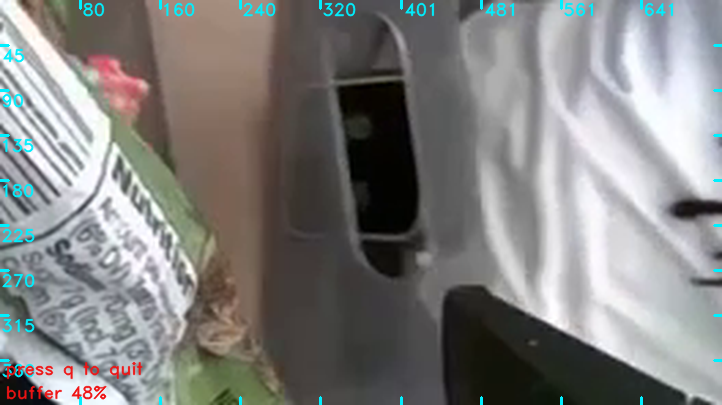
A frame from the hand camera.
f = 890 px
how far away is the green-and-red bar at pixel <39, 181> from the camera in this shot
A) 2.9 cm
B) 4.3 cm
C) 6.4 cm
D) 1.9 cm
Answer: C
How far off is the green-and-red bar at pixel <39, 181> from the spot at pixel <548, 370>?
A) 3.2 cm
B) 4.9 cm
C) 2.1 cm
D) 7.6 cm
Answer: B
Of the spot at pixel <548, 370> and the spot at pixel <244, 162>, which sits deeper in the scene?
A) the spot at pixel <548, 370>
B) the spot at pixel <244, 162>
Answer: B
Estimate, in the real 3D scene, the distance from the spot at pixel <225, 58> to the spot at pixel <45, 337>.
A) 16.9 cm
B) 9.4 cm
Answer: A
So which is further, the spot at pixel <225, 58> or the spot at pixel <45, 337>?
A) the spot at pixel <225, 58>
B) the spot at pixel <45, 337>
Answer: A
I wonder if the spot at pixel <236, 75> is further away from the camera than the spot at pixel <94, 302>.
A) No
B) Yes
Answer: B
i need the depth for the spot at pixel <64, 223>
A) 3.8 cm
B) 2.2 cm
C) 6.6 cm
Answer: C
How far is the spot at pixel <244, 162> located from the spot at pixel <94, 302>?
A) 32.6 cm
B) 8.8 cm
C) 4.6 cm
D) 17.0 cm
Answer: D
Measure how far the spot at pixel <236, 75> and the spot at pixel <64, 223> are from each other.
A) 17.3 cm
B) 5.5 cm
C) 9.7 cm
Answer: A
